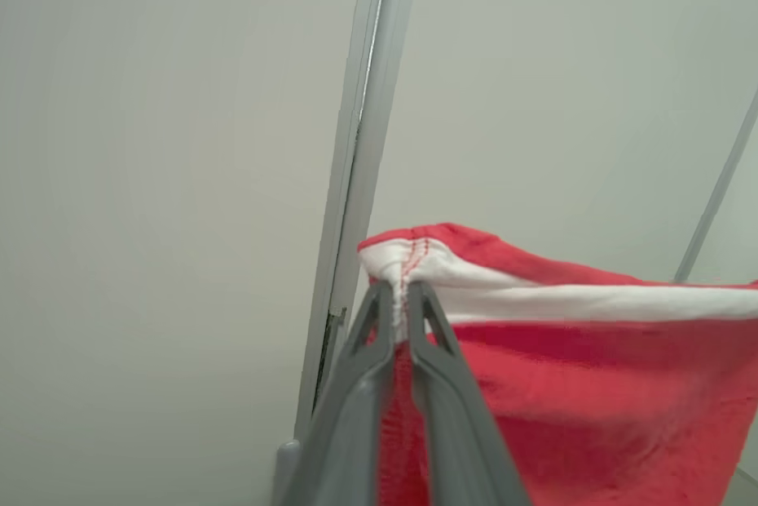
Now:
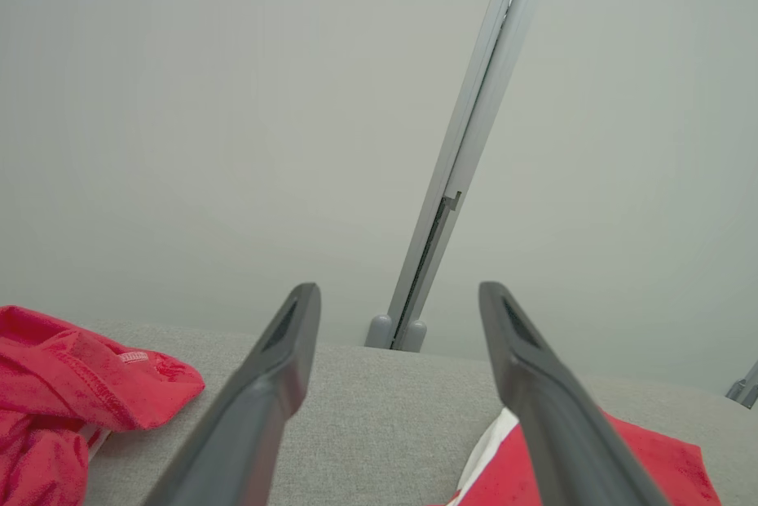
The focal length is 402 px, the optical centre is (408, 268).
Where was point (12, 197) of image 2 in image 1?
out of view
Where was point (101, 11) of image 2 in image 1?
out of view
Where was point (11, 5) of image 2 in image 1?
out of view
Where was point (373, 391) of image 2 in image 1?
out of view
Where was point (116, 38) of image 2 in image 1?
out of view
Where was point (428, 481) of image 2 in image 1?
out of view
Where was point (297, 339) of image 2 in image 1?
on the gripper
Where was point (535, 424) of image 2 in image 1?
on the gripper
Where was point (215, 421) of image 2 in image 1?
on the gripper
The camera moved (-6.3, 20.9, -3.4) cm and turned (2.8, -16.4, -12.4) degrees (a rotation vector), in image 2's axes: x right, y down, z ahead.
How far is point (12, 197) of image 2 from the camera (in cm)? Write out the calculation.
Match in image 1: out of view, so can't triangulate
Depth by eye ≈ 53.5 cm
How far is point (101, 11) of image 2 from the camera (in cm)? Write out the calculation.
Match in image 1: out of view, so can't triangulate
Depth by eye ≈ 47.2 cm
